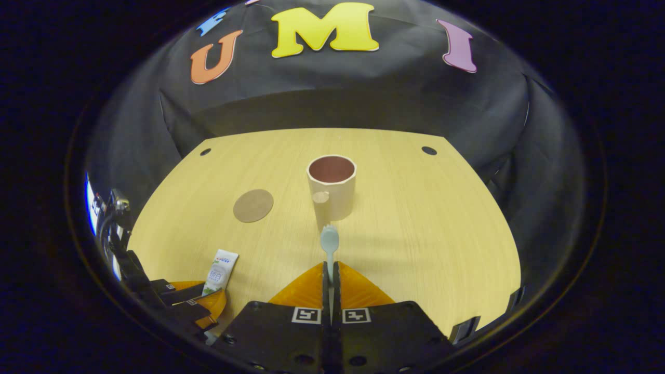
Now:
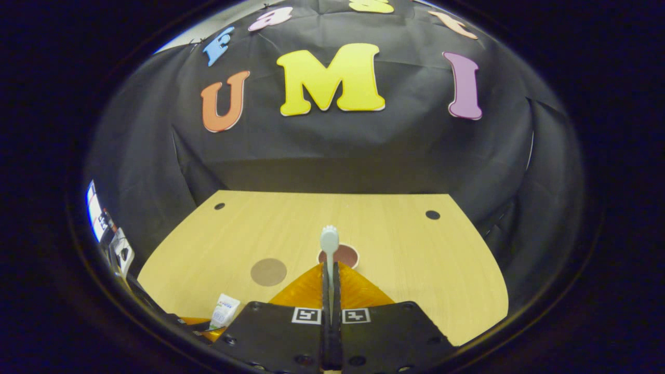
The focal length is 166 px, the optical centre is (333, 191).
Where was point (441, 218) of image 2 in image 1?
[438, 154]
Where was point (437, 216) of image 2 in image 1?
[434, 152]
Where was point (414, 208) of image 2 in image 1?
[409, 142]
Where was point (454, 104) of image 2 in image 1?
[448, 55]
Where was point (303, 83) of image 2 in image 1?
[296, 31]
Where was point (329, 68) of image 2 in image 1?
[324, 19]
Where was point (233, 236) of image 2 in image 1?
[219, 174]
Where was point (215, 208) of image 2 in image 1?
[201, 154]
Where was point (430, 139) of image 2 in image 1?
[425, 80]
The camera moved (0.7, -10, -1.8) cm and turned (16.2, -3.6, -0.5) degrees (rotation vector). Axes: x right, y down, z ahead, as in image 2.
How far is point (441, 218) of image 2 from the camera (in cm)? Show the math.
Match in image 1: (438, 154)
Lens distortion: too large to triangulate
Estimated depth ≈ 46.6 cm
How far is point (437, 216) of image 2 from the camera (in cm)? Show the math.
Match in image 1: (434, 152)
Lens distortion: too large to triangulate
Estimated depth ≈ 47.9 cm
